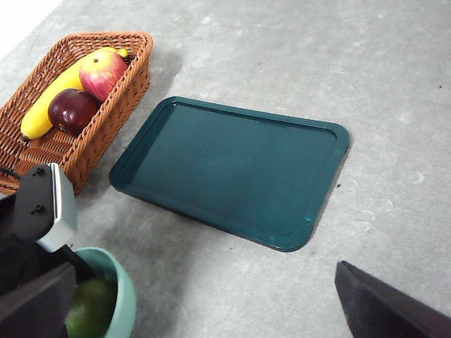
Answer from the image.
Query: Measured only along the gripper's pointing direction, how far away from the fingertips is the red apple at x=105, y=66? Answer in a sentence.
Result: The fingertips would draw even with the red apple at x=105, y=66 after a forward move of 40.7 centimeters.
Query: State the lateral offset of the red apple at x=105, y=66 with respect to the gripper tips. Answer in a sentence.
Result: In the left-right direction, the red apple at x=105, y=66 is displaced from the claw by 13.5 centimeters to the left.
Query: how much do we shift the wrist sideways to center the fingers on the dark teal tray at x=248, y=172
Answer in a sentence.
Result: The left/right displacement of the dark teal tray at x=248, y=172 relative to the tool tip is 5.0 centimeters to the right.
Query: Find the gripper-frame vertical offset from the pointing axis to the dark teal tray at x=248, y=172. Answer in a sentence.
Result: The up/down move of the end effector in its own frame that lines it up with the dark teal tray at x=248, y=172 is 5.8 centimeters down.
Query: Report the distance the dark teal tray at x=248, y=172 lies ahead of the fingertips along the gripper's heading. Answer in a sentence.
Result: The along-axis distance from the fingertips to the dark teal tray at x=248, y=172 works out to 27.9 centimeters.
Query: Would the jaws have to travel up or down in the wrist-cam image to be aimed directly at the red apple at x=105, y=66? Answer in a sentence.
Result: Per the wrist feed, pointing the jaws at the red apple at x=105, y=66 needs a move up.
